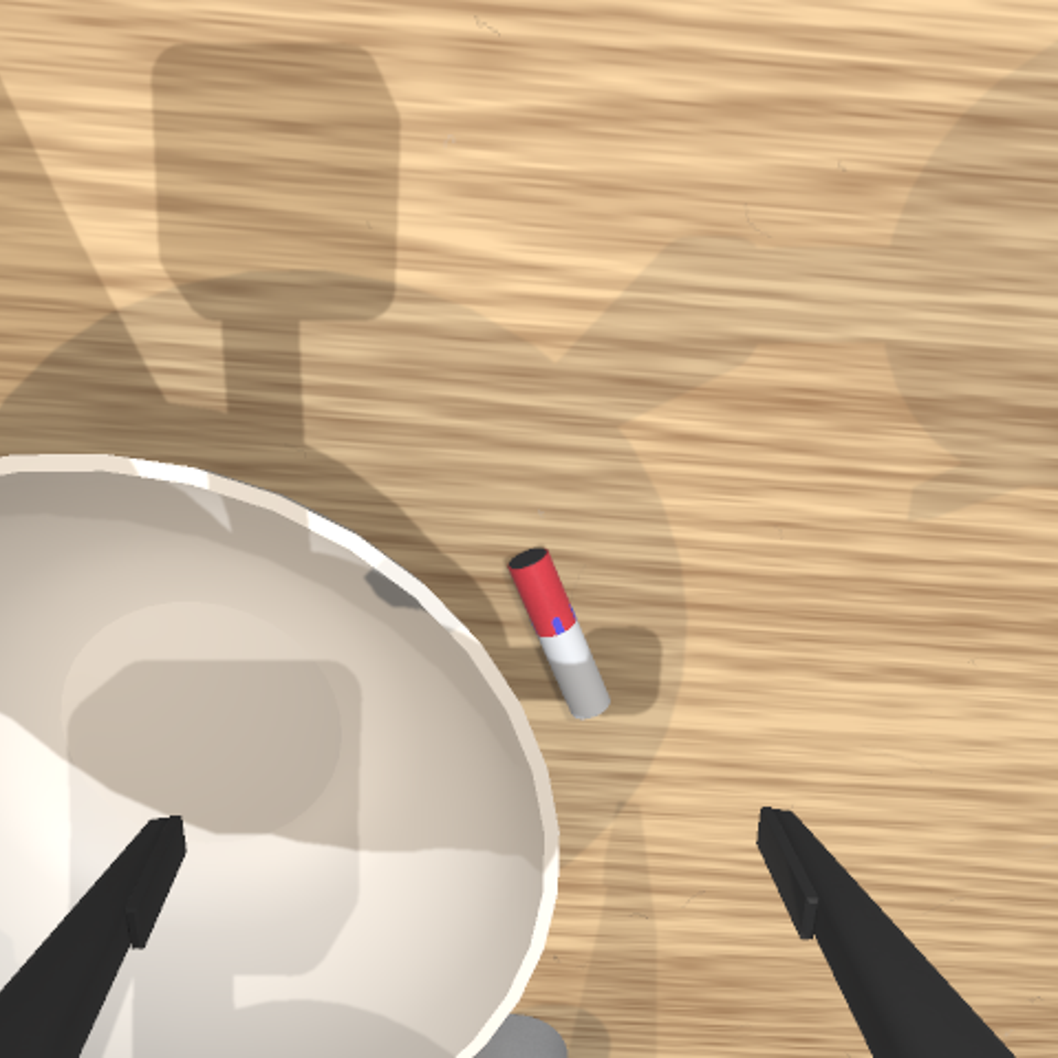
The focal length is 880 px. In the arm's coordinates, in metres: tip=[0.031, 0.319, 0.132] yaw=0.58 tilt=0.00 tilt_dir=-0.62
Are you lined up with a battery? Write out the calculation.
Battery: pixel (558, 631)
Going straight down, the gripper lands at: (470, 693)
Gap right in the picture ≈ 0.022 m
Gap up in the picture ≈ 0.004 m
Picture right, in the arm's axes = (cos(yaw), sin(yaw)) = (cos(0.58), sin(0.58)) = (0.836, 0.548)
Picture up, in the arm's axes = (-sin(yaw), cos(yaw)) = (-0.548, 0.836)
Move = gap right × picture right + gap up × picture up = 0.022 × (0.836, 0.548) + 0.004 × (-0.548, 0.836) = (0.016, 0.015) m
Target = tip + move = (0.031, 0.319) + (0.016, 0.015) = (0.047, 0.334) m
Distance to move = √(0.016² + 0.015²) = 0.022 m
Lined up (within 0.02 m)? 0.022 ≥ 0.02, so no
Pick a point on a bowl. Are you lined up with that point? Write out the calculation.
Bowl: pixel (111, 704)
Going straight down, the gripper lands at: (470, 693)
Gap right in the picture ≈ -0.090 m
Gap up in the picture ≈ -0.019 m
Picture right, in the arm's axes = (cos(yaw), sin(yaw)) = (cos(0.58), sin(0.58)) = (0.836, 0.548)
Picture up, in the arm's axes = (-sin(yaw), cos(yaw)) = (-0.548, 0.836)
Move = gap right × picture right + gap up × picture up = -0.090 × (0.836, 0.548) + (-0.019) × (-0.548, 0.836) = (-0.065, -0.065) m
Target = tip + move = (0.031, 0.319) + (-0.065, -0.065) = (-0.034, 0.254) m
Distance to move = √((-0.065)² + (-0.065)²) = 0.092 m
Lined up (within 0.02 m)? 0.092 ≥ 0.02, so no
